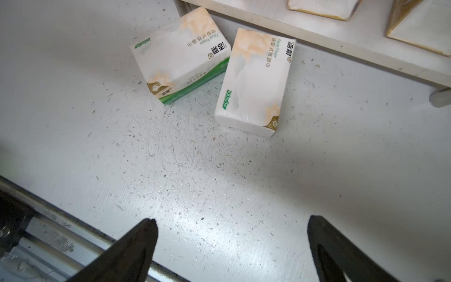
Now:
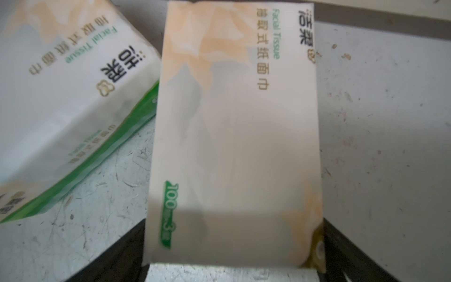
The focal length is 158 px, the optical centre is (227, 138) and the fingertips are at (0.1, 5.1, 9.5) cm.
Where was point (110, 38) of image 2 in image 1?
[215, 38]
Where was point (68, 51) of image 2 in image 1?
[201, 40]
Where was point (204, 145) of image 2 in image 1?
[242, 81]
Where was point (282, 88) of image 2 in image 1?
[273, 68]
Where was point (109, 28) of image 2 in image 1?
[216, 34]
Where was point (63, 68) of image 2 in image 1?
[198, 45]
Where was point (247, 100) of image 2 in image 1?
[260, 69]
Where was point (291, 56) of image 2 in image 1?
[281, 58]
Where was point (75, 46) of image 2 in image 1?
[203, 39]
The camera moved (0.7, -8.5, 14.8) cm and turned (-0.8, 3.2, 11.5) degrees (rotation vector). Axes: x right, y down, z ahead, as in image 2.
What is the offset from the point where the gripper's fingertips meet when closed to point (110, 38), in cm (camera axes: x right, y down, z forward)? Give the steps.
Same point in image 1: (215, 38)
Lens distortion: small
With the camera's turn undone = (215, 38) rotated by (0.8, -3.2, -11.5) degrees = (186, 39)
Disparity in x = 186 - 110 = 76 px
Pixels from centre = 186 - 227 = -41 px
Depth = (focal length * move right - pixels from centre * move ahead) / disparity = (158 * 0.7 - (-41) * 14.8) / 76 = (110.6 - (-606.8)) / 76 = 717.4 / 76 = 9.4 cm
Right of the camera ~ -7.1 cm
Down from the camera ~ -5.6 cm
Offset = (right, down, depth) - fingertips = (-7.1, -5.6, 9.4) - (0.1, 5.1, 9.5) = (-7.2, -10.7, -0.1) cm
Is that point where the fingertips would close? no
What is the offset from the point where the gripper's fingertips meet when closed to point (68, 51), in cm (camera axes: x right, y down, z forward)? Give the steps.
Same point in image 1: (201, 40)
Lens distortion: small
With the camera's turn undone = (201, 40) rotated by (0.8, -3.2, -11.5) degrees = (172, 44)
Disparity in x = 172 - 68 = 104 px
Pixels from centre = 172 - 227 = -55 px
Depth = (focal length * move right - pixels from centre * move ahead) / disparity = (158 * 0.7 - (-55) * 14.8) / 104 = (110.6 - (-814)) / 104 = 924.6 / 104 = 8.9 cm
Right of the camera ~ -9.0 cm
Down from the camera ~ -4.5 cm
Offset = (right, down, depth) - fingertips = (-9.0, -4.5, 8.9) - (0.1, 5.1, 9.5) = (-9.1, -9.6, -0.6) cm
Is that point where the fingertips would close? no
